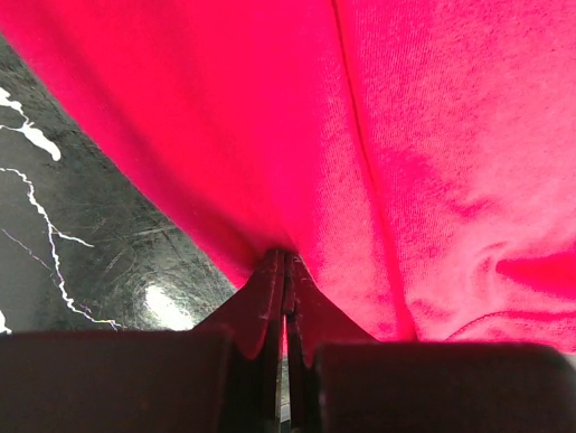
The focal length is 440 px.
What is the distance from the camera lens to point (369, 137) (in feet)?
0.409

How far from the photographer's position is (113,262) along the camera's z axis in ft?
0.452

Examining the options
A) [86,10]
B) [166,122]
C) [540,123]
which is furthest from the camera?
[540,123]

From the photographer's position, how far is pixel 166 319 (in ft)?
0.533

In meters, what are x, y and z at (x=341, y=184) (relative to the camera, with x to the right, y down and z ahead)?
(0.016, -0.010, 0.133)

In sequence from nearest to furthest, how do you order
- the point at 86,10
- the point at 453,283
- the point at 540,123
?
the point at 86,10 → the point at 540,123 → the point at 453,283

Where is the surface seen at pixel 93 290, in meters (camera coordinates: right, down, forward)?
(-0.064, 0.024, 0.144)

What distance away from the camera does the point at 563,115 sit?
0.133 meters

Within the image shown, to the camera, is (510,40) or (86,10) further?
(510,40)

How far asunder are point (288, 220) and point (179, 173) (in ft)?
0.122

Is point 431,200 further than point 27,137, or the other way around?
point 431,200

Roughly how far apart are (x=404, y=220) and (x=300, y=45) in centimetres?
6.9

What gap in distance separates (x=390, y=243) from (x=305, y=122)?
2.25 inches

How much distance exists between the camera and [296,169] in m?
0.127

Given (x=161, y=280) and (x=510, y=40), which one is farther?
(x=161, y=280)

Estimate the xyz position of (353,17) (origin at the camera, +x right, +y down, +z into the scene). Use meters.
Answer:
(0.016, -0.048, 0.103)

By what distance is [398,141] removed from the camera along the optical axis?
4.99 inches

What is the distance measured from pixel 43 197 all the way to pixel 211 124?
50 mm

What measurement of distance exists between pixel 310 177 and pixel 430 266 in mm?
61

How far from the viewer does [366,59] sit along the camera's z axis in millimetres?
110

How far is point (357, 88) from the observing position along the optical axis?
0.115m

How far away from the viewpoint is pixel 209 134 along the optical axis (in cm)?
11.6

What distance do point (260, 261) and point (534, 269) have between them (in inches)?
4.41
